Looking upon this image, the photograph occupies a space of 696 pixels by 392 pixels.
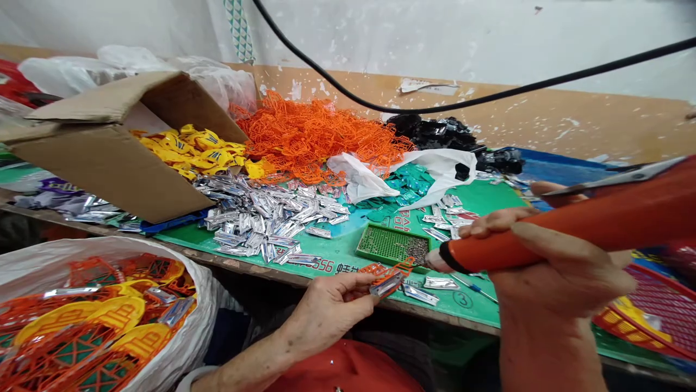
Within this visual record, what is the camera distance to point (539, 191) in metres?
0.137

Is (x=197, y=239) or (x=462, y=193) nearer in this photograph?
(x=197, y=239)

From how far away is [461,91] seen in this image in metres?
0.648

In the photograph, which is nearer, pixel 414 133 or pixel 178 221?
pixel 178 221

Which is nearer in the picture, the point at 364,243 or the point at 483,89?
the point at 364,243

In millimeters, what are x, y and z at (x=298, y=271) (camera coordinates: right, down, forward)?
(-75, 173, 310)

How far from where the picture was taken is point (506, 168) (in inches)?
26.24

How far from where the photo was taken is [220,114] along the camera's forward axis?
479 millimetres

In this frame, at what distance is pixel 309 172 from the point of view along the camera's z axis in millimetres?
567

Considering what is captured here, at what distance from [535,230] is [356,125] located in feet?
1.973

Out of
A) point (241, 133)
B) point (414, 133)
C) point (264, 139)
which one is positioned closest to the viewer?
point (241, 133)

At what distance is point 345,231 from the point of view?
0.392m

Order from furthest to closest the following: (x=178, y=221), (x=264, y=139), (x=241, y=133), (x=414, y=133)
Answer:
(x=414, y=133) > (x=264, y=139) > (x=241, y=133) > (x=178, y=221)

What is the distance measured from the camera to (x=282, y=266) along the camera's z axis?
0.317 meters

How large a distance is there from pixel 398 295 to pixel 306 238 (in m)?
0.216

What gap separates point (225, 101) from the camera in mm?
520

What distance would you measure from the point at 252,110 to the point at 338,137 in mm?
358

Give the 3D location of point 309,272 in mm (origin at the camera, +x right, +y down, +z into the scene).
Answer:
(-55, 177, 312)

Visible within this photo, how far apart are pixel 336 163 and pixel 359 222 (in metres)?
0.287

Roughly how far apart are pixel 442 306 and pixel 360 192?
1.111ft

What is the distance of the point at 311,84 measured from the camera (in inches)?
30.10

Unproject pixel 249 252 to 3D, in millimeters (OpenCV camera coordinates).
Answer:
(-175, 137, 331)

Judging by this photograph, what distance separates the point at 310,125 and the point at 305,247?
0.488 metres
